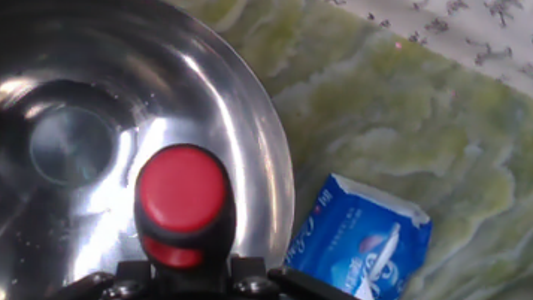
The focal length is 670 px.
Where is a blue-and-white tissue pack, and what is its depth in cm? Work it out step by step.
Pixel: (359, 245)
Edges: (309, 215), (418, 266)
Size in the image = √((418 − 309)² + (266 − 215)²) = 120 px
Real size ≈ 10.3 cm
Depth = focal length × real size / size in the image = 670 × 10.3 / 120 = 57.5 cm
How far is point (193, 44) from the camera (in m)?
0.409
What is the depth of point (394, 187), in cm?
58.8
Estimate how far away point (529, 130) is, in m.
0.601
